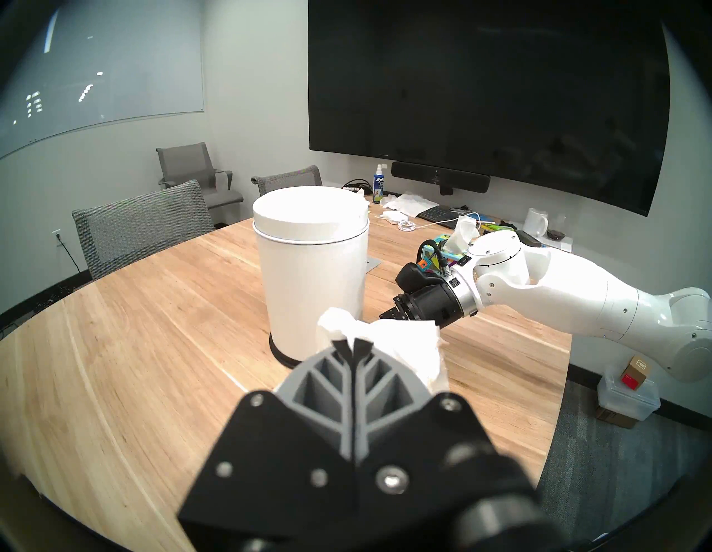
Prompt: Which one is closer up, the spot at pixel (438, 286) or the spot at pixel (387, 12)?
Response: the spot at pixel (438, 286)

Prompt: Give me the direct distance from the spot at pixel (387, 12) to the spot at pixel (167, 218).
Response: around 1.261m

Prompt: Estimate the camera's range to the spot at pixel (153, 48).
Response: around 1.637m

Prompt: Which of the two, the spot at pixel (167, 218) or the spot at pixel (351, 7), is further from the camera?
Response: the spot at pixel (351, 7)

Prompt: What distance is the spot at pixel (456, 132) from the camera at?
Response: around 1.085m

